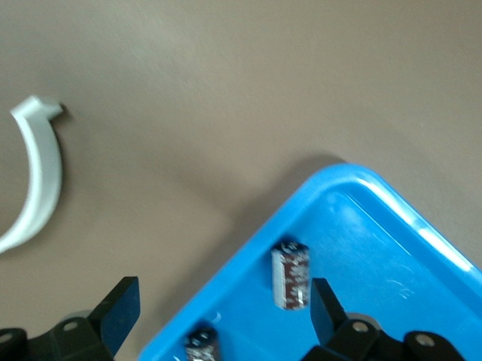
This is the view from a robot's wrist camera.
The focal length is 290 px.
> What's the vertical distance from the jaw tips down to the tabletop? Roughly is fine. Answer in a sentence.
To bring its tips level with the tabletop, the hand must descend 88 millimetres.
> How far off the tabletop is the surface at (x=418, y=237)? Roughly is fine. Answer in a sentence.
The surface at (x=418, y=237) is 34 millimetres above the tabletop.
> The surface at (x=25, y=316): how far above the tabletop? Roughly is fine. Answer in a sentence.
Relative to the tabletop, the height of the surface at (x=25, y=316) is 0 millimetres.
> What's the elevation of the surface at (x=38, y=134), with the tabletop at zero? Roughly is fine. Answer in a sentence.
Relative to the tabletop, the height of the surface at (x=38, y=134) is 19 millimetres.
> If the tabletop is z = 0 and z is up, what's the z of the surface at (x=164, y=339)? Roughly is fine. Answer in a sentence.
Relative to the tabletop, the height of the surface at (x=164, y=339) is 31 millimetres.
